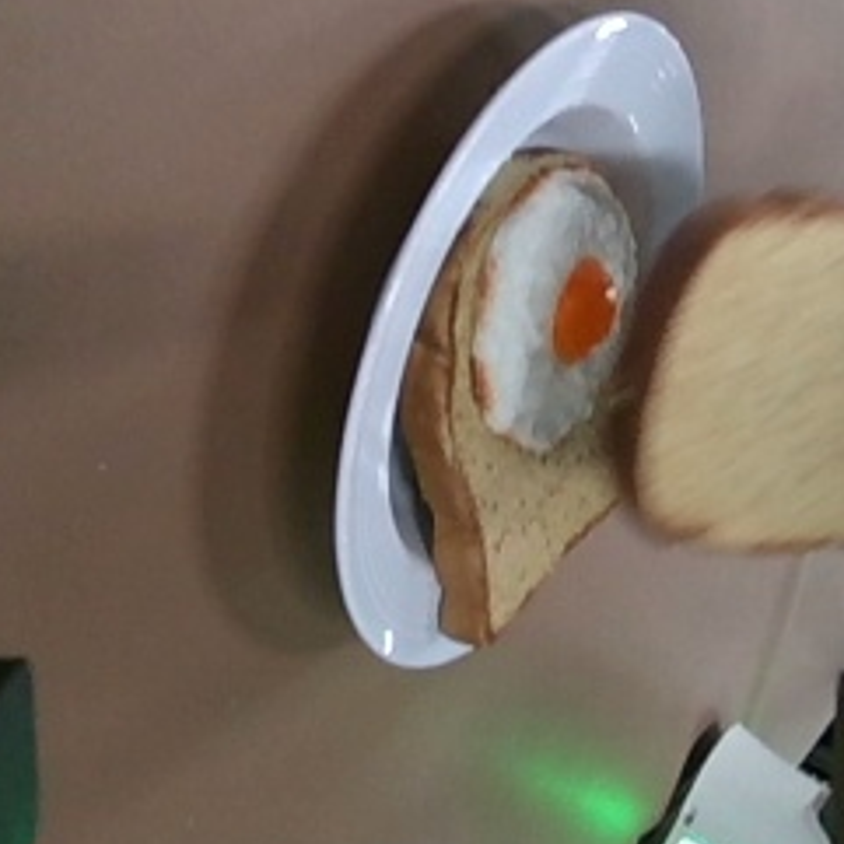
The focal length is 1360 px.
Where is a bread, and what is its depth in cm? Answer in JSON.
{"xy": [779, 372], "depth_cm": 49.1}
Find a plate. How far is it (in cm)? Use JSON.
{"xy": [607, 96], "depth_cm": 43.2}
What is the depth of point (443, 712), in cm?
53.9
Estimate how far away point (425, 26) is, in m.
0.382
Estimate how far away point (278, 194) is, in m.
0.346
